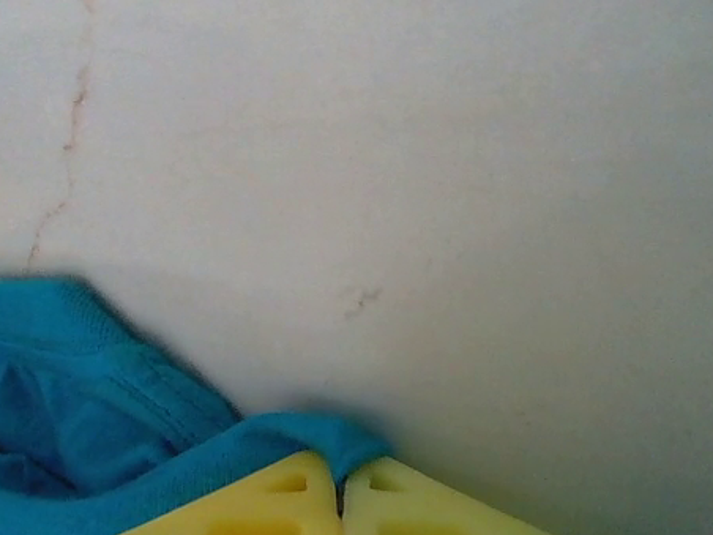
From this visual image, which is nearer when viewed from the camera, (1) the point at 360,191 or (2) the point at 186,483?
(1) the point at 360,191

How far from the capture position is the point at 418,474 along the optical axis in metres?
0.081

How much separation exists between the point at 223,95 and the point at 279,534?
0.056 meters

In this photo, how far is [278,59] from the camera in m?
0.076

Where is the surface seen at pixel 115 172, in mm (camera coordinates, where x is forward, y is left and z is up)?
(103, 41, 16)

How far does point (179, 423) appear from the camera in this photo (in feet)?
0.358

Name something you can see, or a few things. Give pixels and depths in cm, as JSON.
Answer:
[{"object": "teal hem", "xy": [305, 436], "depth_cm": 9.2}]

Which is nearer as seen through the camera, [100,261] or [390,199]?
[390,199]

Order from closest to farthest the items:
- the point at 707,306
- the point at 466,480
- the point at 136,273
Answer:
the point at 707,306, the point at 466,480, the point at 136,273

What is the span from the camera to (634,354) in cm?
6.5

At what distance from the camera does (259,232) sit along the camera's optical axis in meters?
0.089

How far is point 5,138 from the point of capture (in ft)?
0.393

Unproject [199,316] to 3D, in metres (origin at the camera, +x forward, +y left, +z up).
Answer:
(0.104, 0.027, -0.008)

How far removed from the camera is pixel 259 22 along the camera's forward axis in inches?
2.99

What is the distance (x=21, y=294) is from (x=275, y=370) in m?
0.068

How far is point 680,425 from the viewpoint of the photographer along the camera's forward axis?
0.213 ft

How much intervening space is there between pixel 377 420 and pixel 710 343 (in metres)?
0.045
